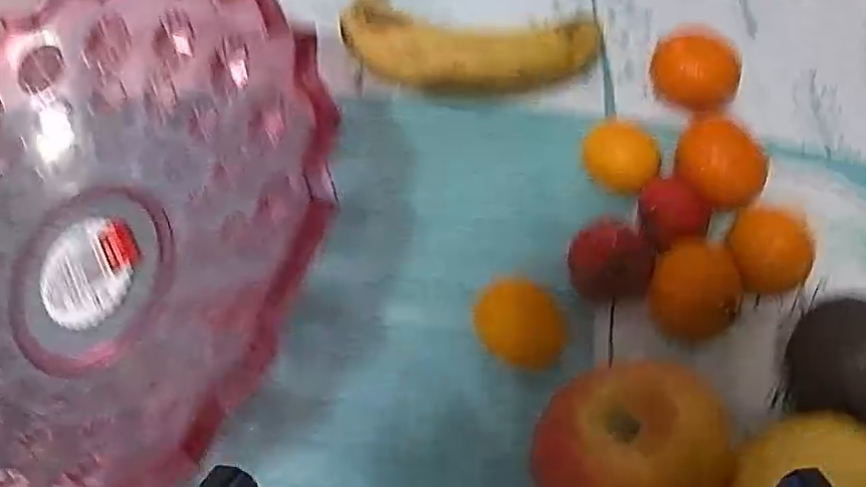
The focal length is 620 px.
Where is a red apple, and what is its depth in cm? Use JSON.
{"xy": [629, 454], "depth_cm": 18.4}
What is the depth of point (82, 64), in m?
0.248
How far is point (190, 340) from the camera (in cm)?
21.4
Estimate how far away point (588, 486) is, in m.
0.183
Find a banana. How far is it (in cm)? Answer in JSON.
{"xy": [468, 47], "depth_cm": 27.2}
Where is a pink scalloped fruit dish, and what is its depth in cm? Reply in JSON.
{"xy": [71, 263], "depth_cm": 24.2}
